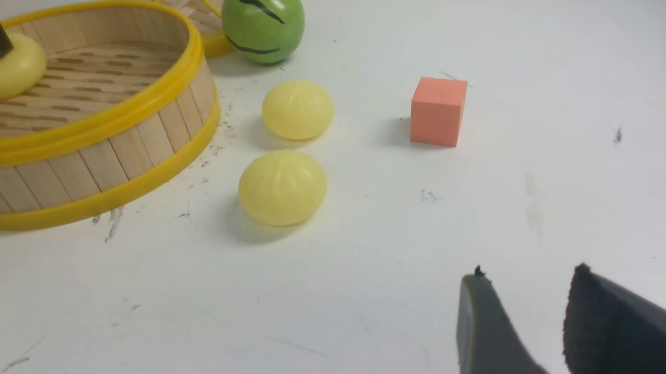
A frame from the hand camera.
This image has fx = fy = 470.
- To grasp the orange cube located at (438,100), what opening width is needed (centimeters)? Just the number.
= 3.6
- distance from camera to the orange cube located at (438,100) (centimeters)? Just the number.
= 32.7
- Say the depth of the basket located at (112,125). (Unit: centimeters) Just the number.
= 29.2
